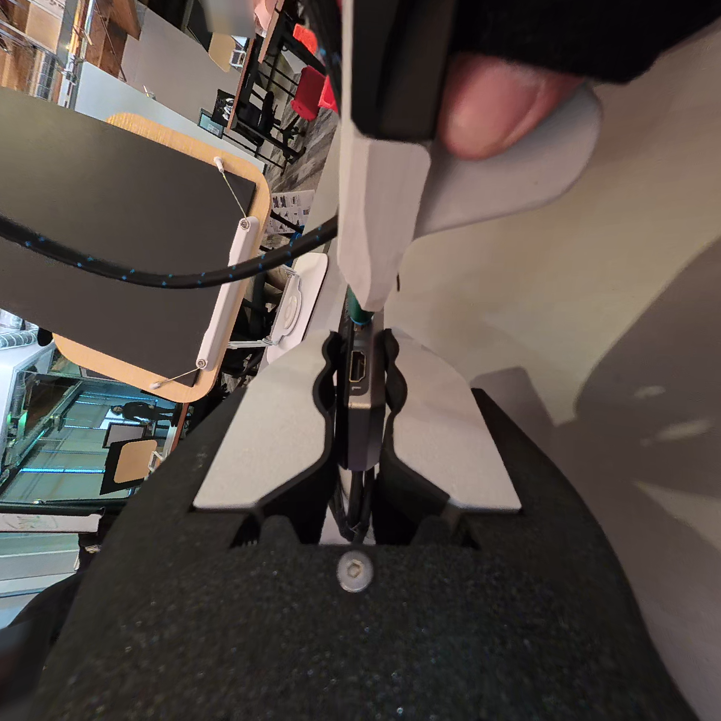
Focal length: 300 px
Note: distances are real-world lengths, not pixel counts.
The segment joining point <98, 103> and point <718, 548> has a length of 6.930 m.
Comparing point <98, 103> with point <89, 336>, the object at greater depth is point <98, 103>.
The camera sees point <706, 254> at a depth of 0.127 m.
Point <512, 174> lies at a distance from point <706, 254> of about 0.123 m.
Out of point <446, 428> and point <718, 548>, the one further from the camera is point <718, 548>.
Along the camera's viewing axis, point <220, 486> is 0.066 m out.
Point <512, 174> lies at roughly 0.071 m from the camera.
